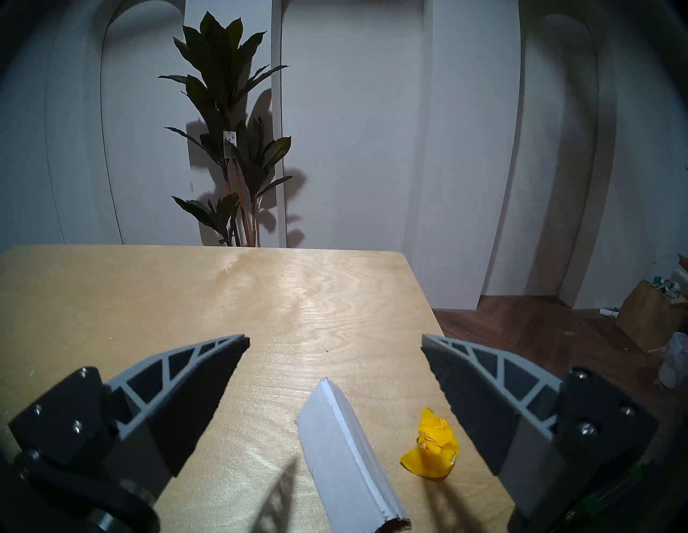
The distance between the lens and the surface at (x=380, y=55) is 1.3 metres.
The scene depth at the surface at (x=468, y=126) is 1.3 metres.
Of the white triangular carton seen at (x=347, y=446) and the yellow crumpled scrap seen at (x=430, y=450), the one nearer the lens is the white triangular carton.
The camera sees the surface at (x=278, y=406) at a depth of 0.2 metres.
